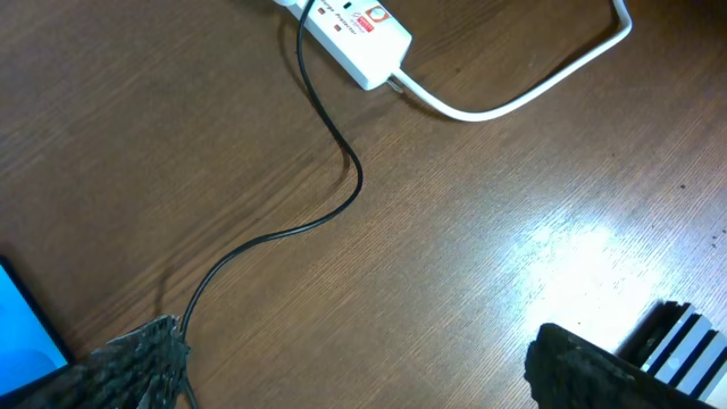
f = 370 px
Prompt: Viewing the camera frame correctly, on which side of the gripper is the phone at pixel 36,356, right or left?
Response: Left

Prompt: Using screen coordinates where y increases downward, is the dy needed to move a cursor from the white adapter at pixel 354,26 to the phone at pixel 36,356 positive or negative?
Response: Positive

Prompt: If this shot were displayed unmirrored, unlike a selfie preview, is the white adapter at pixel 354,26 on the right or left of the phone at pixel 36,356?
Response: Right

